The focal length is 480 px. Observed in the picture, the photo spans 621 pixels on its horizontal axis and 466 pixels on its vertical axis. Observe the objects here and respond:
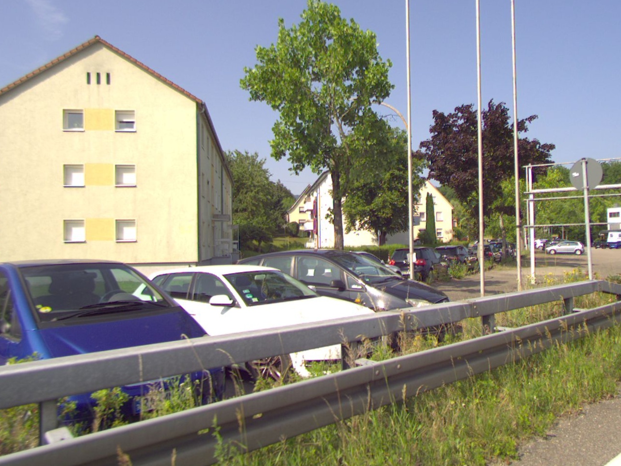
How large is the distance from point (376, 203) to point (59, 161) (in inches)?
1067

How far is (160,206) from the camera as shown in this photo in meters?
23.8

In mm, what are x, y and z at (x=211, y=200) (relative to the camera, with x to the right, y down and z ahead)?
(-6429, -1987, 31499)

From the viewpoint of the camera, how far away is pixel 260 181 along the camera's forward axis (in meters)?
62.2

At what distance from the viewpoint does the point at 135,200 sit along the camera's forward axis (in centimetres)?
2368

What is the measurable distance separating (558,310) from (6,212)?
24.4m

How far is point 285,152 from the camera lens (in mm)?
11838

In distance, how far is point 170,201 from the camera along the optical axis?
2385 centimetres

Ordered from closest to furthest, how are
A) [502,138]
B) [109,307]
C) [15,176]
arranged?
[109,307]
[15,176]
[502,138]

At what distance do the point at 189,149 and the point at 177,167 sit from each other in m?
1.07

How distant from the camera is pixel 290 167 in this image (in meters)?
11.9

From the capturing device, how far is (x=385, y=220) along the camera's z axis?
44419 millimetres

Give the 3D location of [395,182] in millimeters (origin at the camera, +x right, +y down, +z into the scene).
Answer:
(7723, -4398, 43585)

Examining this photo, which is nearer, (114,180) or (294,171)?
(294,171)

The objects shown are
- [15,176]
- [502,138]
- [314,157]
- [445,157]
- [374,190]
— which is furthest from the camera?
[374,190]

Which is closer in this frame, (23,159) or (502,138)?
(23,159)

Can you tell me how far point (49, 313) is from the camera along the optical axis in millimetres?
4934

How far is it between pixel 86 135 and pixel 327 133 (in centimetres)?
1542

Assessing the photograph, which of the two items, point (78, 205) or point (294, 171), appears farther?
point (78, 205)

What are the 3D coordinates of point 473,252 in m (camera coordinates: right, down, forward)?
(10.58, 1.25, 30.95)

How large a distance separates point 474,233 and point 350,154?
60.5ft

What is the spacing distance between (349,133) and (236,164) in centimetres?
5266

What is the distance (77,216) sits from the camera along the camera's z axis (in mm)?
23384
